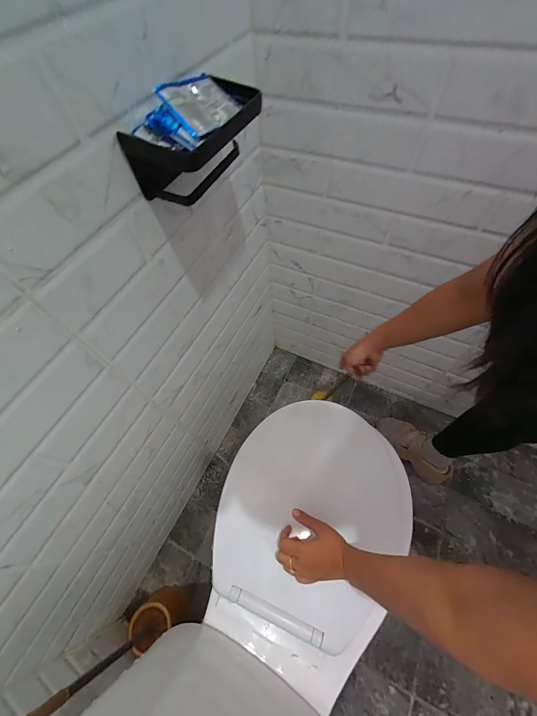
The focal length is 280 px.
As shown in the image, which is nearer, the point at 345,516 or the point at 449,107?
the point at 449,107

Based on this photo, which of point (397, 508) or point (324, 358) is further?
point (324, 358)

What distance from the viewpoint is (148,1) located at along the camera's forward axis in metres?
0.316

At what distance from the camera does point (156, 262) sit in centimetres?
43.8

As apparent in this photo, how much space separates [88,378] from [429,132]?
632 mm

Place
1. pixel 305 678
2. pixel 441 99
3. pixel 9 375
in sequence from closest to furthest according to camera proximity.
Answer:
pixel 9 375 < pixel 441 99 < pixel 305 678

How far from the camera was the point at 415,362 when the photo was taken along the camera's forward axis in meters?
0.904

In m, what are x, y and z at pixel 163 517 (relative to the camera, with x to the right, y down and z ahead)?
(-0.311, 0.475, 0.836)

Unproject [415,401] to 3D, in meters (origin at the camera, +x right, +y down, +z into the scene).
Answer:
(0.569, 0.166, 1.080)

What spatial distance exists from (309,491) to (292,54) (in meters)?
0.783

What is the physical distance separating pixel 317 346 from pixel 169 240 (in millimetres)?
741

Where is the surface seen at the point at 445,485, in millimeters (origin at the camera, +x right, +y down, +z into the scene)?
(599, 430, 941)

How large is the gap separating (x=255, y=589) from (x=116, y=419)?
0.386m

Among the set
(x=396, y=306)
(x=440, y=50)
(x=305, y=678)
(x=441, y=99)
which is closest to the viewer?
(x=440, y=50)

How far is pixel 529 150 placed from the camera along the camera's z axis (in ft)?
1.312

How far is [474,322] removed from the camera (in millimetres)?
450

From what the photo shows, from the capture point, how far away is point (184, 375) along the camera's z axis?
2.084ft

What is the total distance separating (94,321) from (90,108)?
0.227 meters

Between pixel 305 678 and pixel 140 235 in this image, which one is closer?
pixel 140 235

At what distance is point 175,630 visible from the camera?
47.8cm

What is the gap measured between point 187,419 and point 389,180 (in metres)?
0.673

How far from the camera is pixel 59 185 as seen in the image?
0.941 feet

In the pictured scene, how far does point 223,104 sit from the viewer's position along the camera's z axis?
335 millimetres
